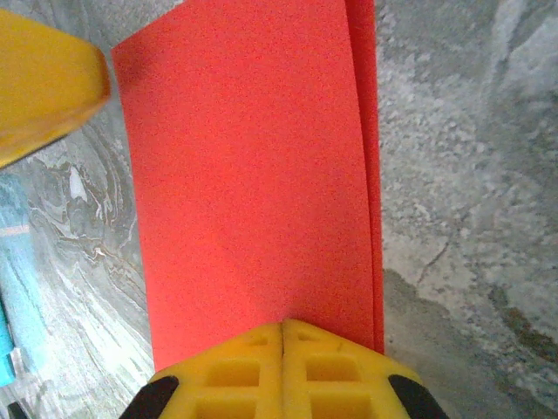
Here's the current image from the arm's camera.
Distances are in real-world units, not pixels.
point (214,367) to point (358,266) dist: 4cm
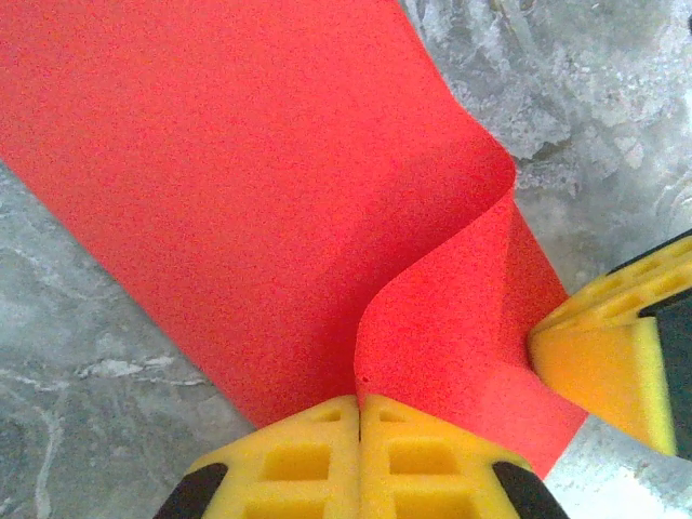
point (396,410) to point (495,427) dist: 6cm
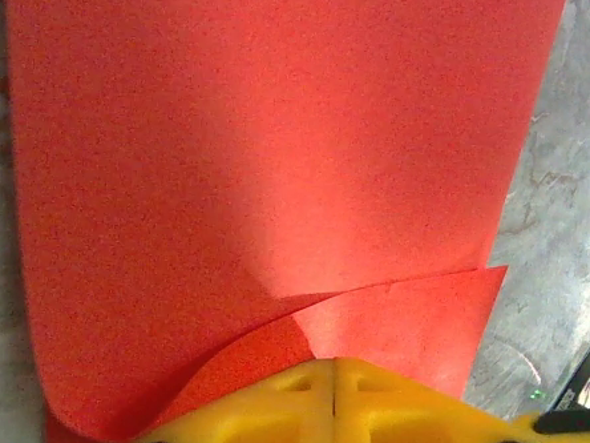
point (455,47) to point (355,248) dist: 4cm
